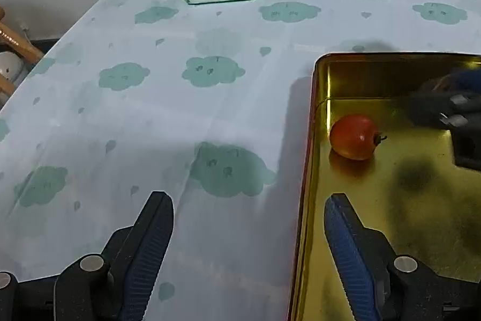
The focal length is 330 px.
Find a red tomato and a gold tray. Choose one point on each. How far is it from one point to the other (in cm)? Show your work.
Red tomato: at (353, 135), depth ≈ 20.5 cm
Gold tray: at (466, 223), depth ≈ 17.0 cm
Difference across the image ≈ 9.2 cm
Depth difference = 20.5 - 17.0 = 3.5 cm
Total distance = sqrt(difference across the image^2 + depth difference^2) = sqrt(9.2^2 + 3.5^2) = 9.8 cm
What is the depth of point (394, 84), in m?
0.232
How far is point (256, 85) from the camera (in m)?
0.292
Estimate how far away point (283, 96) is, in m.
0.276
